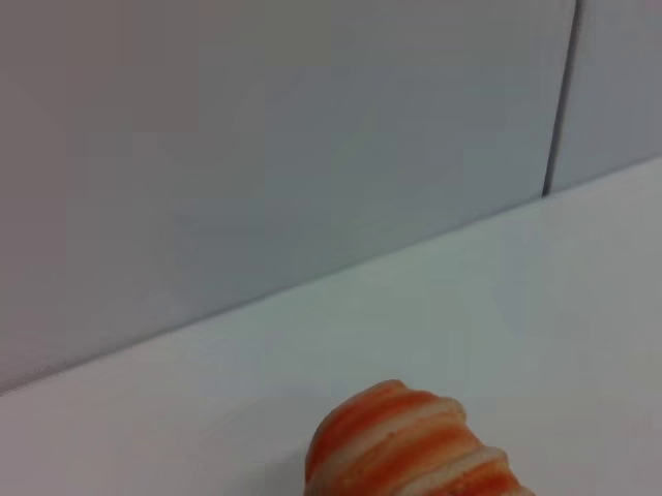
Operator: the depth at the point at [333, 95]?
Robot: 25.2 cm
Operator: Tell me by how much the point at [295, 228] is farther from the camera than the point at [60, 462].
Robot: 4.0 cm
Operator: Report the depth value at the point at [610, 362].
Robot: 25.9 cm
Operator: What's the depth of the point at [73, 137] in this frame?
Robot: 22.1 cm
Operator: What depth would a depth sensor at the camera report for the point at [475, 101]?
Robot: 28.4 cm
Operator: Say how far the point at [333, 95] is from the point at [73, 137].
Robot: 9.9 cm
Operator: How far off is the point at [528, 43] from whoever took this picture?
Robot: 27.6 cm
